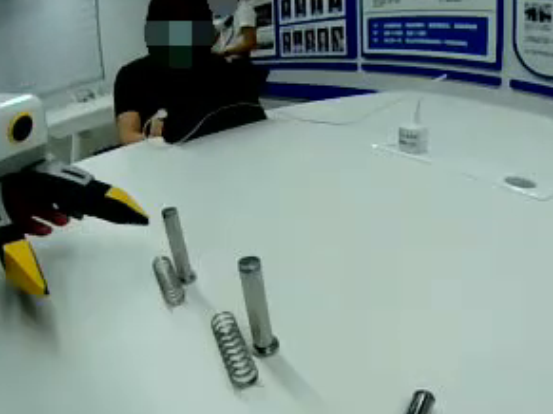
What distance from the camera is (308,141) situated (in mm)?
650

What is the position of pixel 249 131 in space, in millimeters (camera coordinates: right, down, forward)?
(-54, -147, 775)

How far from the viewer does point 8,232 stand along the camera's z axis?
0.249 metres

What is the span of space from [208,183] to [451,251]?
0.319 meters

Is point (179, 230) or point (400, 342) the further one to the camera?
point (179, 230)

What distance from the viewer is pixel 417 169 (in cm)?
47.5

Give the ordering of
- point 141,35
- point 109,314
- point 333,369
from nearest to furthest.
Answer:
point 333,369 → point 109,314 → point 141,35

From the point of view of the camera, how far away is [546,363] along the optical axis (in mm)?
169

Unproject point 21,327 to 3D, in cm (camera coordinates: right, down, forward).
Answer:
(-20.6, 8.4, 26.0)

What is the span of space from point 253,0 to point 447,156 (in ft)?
13.399

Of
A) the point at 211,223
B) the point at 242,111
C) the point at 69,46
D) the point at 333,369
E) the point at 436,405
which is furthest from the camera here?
the point at 69,46

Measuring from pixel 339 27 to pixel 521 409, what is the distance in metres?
3.294

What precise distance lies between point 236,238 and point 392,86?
2.709 m

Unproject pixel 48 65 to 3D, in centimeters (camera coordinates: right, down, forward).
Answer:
(-255.9, -161.6, 373.0)

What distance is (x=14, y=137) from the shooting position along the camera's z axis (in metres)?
0.277

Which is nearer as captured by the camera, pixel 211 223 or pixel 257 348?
pixel 257 348

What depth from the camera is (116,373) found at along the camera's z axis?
210mm

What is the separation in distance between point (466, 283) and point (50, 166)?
360mm

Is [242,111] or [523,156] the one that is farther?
[242,111]

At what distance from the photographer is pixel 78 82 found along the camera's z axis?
3983 millimetres

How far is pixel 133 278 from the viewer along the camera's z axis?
0.309 m

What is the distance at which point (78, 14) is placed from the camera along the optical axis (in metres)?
3.743

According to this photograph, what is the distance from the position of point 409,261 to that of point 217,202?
22.9 centimetres
